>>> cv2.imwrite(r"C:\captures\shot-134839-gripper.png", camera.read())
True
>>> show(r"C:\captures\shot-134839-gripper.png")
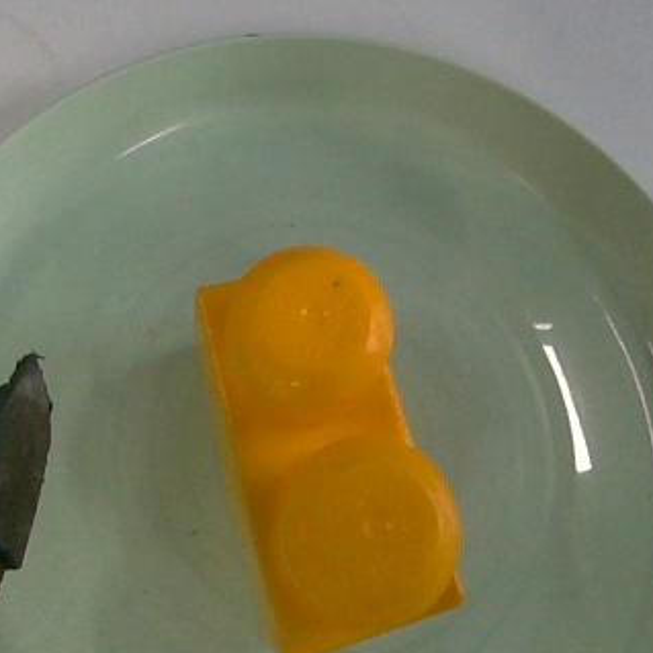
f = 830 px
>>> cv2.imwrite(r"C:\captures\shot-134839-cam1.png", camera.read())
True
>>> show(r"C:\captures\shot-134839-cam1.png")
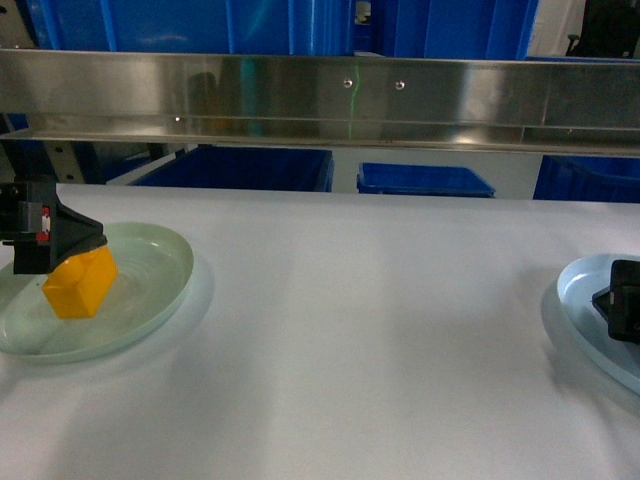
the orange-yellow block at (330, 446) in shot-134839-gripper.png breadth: 0.028 m
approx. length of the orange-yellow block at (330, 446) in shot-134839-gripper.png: 0.056 m
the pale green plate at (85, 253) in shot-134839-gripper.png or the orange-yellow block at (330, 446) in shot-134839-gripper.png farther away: the pale green plate
